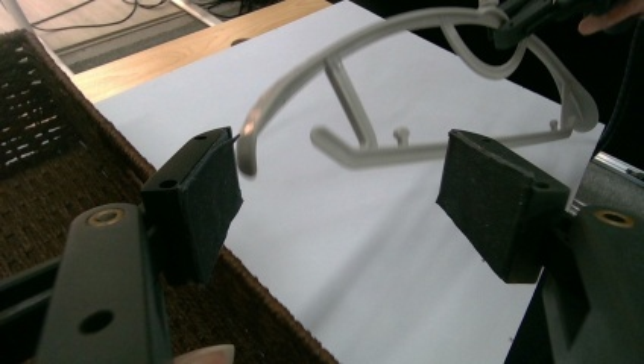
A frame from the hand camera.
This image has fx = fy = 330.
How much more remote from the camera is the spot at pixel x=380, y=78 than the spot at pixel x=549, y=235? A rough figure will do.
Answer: 0.43 meters
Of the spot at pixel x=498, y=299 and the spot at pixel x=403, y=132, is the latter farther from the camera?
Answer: Yes
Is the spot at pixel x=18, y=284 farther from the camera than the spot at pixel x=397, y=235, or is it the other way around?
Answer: The spot at pixel x=397, y=235
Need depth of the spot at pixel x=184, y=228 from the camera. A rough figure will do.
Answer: 0.08 meters
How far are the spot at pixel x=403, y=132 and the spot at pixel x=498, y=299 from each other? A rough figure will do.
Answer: 0.21 meters
